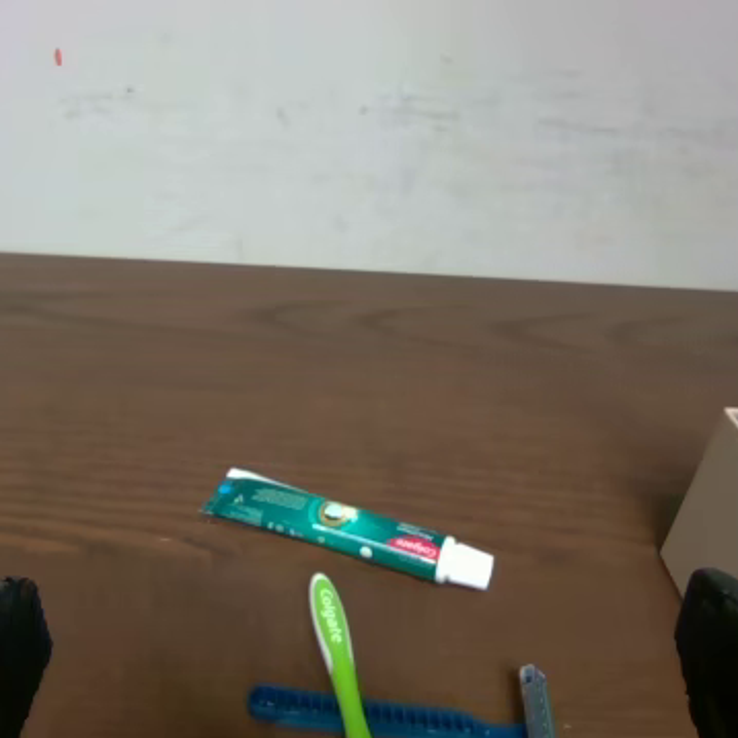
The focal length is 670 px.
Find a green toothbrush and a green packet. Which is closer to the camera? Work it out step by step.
Green toothbrush: pixel (325, 599), depth: about 28.0 cm
Green packet: pixel (255, 502), depth: about 33.4 cm
Compare the depths: 28.0 < 33.4
Closer to the camera: green toothbrush
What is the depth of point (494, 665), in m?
0.278
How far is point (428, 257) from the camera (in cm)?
61.6
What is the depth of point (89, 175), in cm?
56.7
